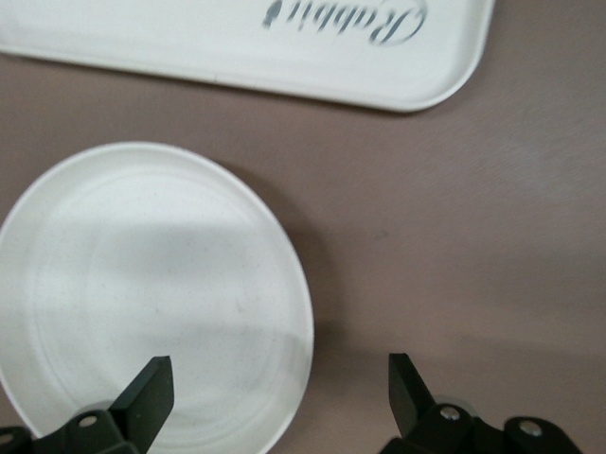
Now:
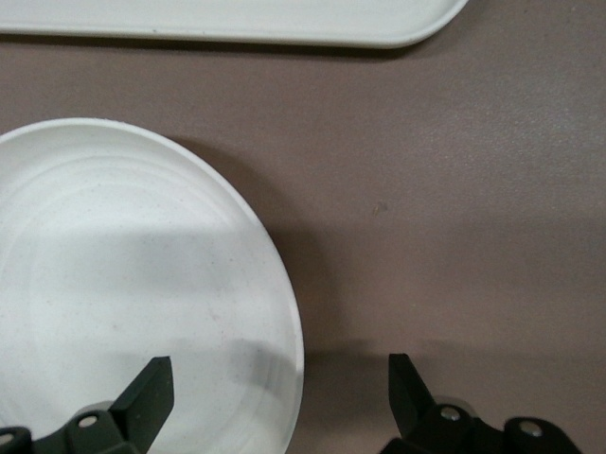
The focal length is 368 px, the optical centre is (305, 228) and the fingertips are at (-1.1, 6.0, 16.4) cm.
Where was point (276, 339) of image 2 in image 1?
[290, 332]
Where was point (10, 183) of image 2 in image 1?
[84, 187]
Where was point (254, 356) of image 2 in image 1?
[270, 344]
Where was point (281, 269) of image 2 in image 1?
[301, 276]
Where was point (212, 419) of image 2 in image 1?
[231, 392]
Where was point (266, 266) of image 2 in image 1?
[288, 272]
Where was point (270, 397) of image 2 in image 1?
[281, 378]
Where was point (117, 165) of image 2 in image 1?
[172, 181]
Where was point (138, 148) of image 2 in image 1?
[192, 169]
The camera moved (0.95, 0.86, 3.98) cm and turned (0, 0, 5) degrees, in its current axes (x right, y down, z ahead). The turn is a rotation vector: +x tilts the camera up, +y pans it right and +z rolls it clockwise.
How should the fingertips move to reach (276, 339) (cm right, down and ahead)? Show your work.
Same point in image 1: (290, 332)
Lens distortion: small
With the camera's turn undone = (290, 332) rotated by (0, 0, -5) degrees = (299, 333)
Parallax in x = 299 - 276 = 23 px
Pixels from centre = 299 - 305 = -6 px
Depth = (focal length * move right - pixels from centre * move ahead) / parallax = (368 * 0.95 - (-6) * 3.98) / 23 = (349.6 - (-23.88)) / 23 = 373.48 / 23 = 16.2 cm
Right of the camera = (x - centre x) * depth / focal length = (276 - 305) * 16.2 / 368 = -1.3 cm
Down from the camera = (y - centre y) * depth / focal length = (339 - 228) * 16.2 / 368 = 4.9 cm
From the fingertips = (right, down, depth) - fingertips = (-1.3, 4.9, 16.2) - (-1.1, 6.0, 16.4) = (-0.2, -1.1, -0.2) cm
Between the fingers? maybe
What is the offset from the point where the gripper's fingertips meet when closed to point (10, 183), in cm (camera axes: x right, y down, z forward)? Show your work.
Same point in image 1: (84, 187)
Lens distortion: small
With the camera's turn undone = (84, 187) rotated by (0, 0, -5) degrees = (81, 206)
Parallax in x = 81 - 10 = 71 px
Pixels from centre = 81 - 305 = -224 px
Depth = (focal length * move right - pixels from centre * move ahead) / parallax = (368 * 0.95 - (-224) * 3.98) / 71 = (349.6 - (-891.52)) / 71 = 1241.12 / 71 = 17.5 cm
Right of the camera: about -14.2 cm
Down from the camera: about -2.2 cm
From the fingertips = (right, down, depth) - fingertips = (-14.2, -2.2, 17.5) - (-1.1, 6.0, 16.4) = (-13.1, -8.2, 1.1) cm
Between the fingers? no
